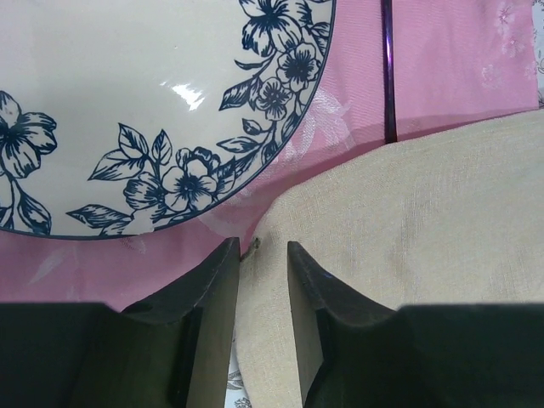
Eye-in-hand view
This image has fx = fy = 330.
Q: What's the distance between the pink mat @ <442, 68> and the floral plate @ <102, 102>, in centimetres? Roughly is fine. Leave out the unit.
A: 19
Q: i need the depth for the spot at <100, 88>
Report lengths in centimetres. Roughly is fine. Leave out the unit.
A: 15
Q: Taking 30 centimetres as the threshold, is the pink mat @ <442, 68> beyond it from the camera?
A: No
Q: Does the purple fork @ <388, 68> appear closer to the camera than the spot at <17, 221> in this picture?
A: No
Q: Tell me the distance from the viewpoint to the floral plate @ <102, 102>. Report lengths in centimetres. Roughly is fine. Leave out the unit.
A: 15
